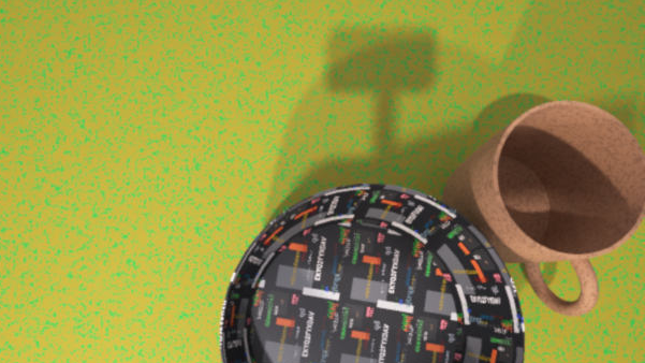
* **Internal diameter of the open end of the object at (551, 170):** 90 millimeters
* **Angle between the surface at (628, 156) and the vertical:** 0 deg
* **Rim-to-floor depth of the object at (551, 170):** 100 millimeters
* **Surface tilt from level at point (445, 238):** 79 deg
